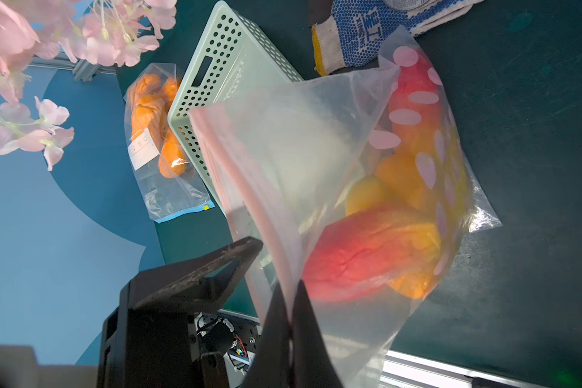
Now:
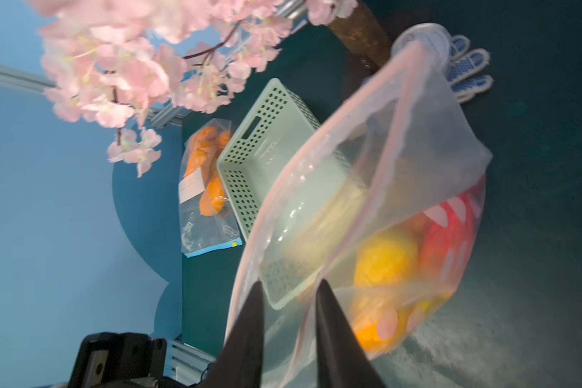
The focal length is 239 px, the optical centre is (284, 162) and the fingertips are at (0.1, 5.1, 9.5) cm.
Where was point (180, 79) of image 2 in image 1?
[66, 15]
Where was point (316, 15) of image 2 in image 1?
out of view
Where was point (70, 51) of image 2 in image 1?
out of view
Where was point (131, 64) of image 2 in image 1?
out of view
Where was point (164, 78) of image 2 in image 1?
[17, 20]
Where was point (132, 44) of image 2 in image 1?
out of view
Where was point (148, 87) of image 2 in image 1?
out of view
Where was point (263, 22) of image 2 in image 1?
out of view
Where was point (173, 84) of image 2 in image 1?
[52, 27]
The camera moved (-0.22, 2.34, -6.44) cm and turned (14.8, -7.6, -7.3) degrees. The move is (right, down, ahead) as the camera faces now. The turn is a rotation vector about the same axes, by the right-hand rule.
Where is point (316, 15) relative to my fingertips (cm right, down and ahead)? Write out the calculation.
In image 1: out of view, so can't triangulate
Depth by eye ~ 23.9 cm
Right of the camera ~ 3.2 cm
Down from the camera ~ -13.7 cm
Offset = (right, down, depth) - fingertips = (3.2, -13.7, 23.9) - (0.1, 5.1, 9.5) = (3.1, -18.8, 14.4) cm
Between the fingers? no
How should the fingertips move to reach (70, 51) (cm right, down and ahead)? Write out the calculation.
In image 1: out of view, so can't triangulate
Depth by eye ~ 21.3 cm
Right of the camera ~ -19.2 cm
Down from the camera ~ -9.2 cm
Offset = (right, down, depth) - fingertips = (-19.2, -9.2, 21.3) - (0.1, 5.1, 9.5) = (-19.3, -14.3, 11.8) cm
Between the fingers? no
